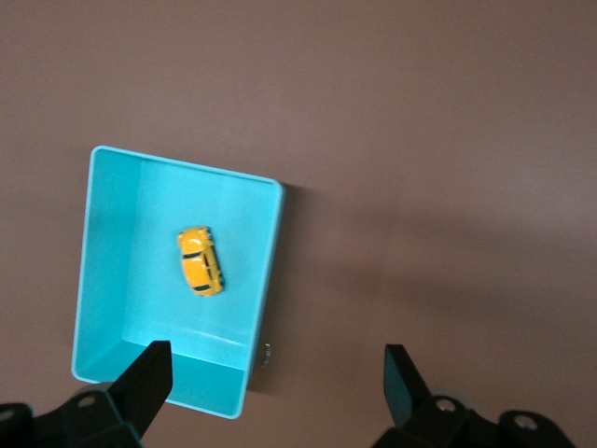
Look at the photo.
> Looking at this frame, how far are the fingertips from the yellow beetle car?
380mm
